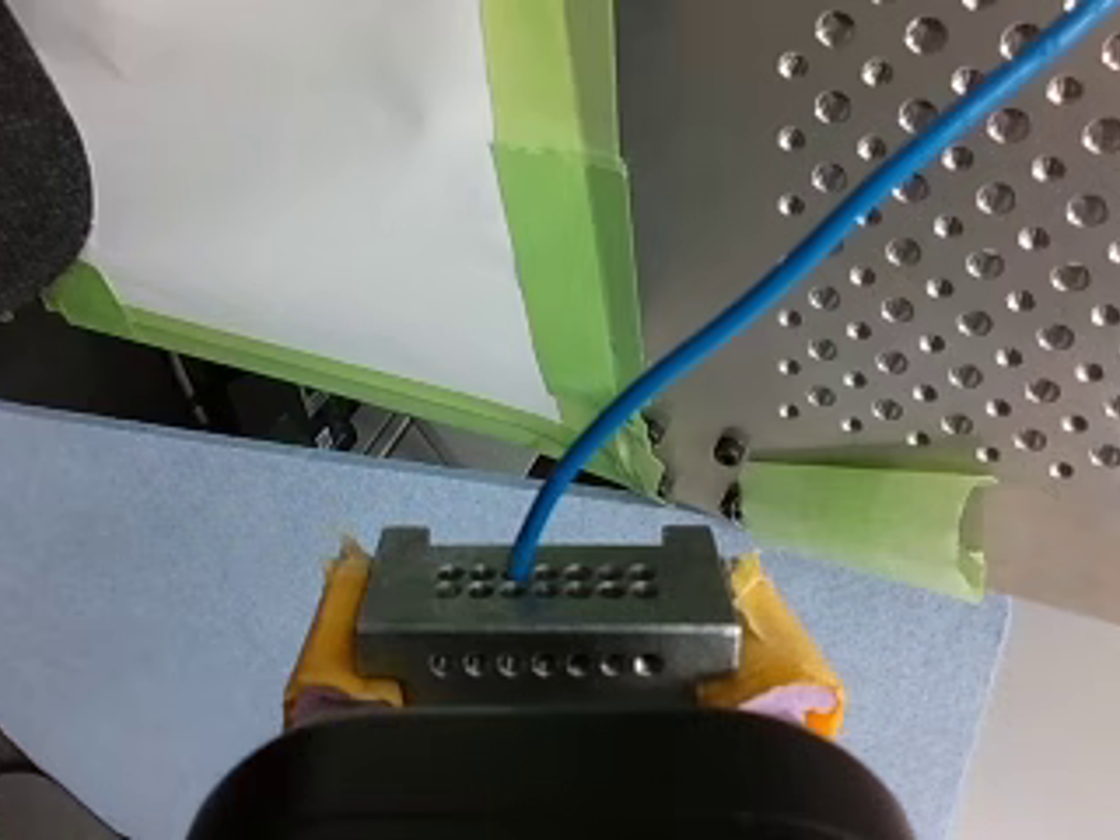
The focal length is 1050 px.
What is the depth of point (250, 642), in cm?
57.2
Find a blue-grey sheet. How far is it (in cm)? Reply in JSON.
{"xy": [96, 551], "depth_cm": 55.8}
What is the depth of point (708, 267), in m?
0.314
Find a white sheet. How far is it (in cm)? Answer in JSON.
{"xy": [281, 117], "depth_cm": 35.8}
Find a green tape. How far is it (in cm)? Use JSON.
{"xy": [862, 516], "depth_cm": 35.0}
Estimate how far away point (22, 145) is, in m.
0.447
